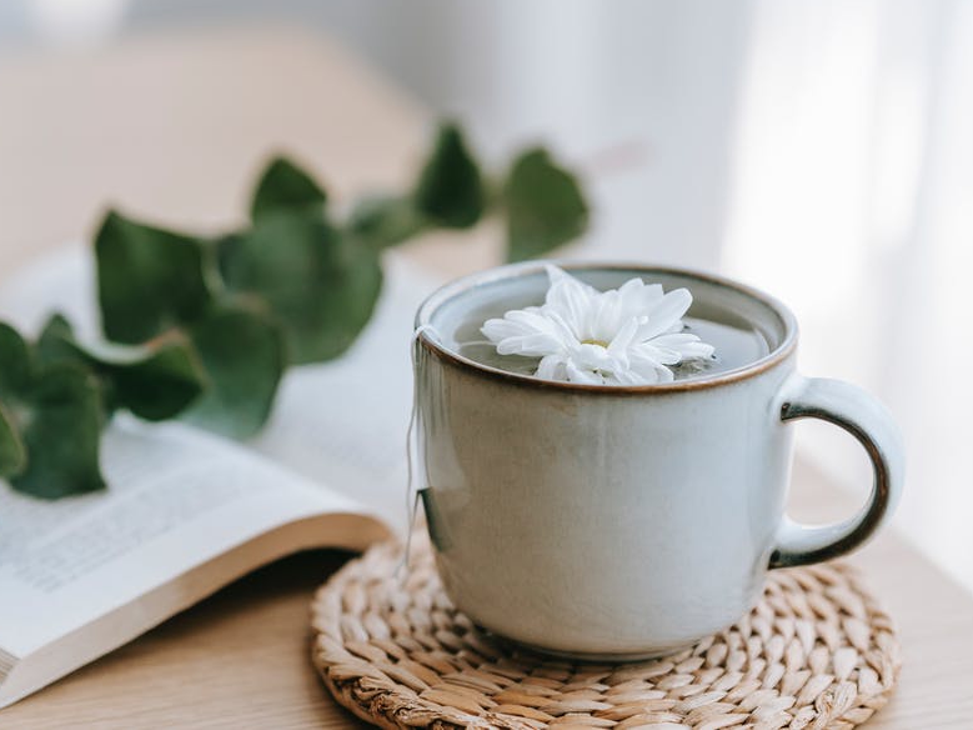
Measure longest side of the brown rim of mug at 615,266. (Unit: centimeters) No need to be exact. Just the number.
9
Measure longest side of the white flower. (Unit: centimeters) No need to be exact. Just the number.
5
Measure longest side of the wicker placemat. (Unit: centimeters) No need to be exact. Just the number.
15
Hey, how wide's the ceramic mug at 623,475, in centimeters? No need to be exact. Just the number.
9
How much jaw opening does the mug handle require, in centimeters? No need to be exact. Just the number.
3
